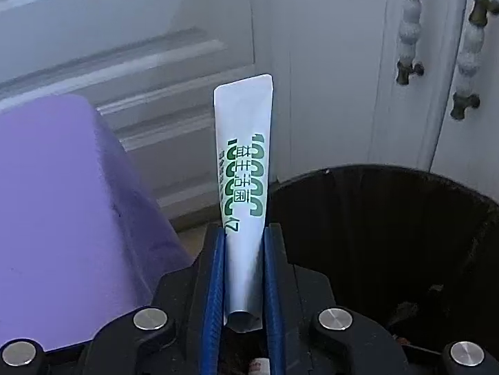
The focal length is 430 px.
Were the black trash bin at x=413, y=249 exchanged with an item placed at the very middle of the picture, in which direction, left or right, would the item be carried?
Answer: right
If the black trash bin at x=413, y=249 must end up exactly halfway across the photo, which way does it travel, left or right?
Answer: left
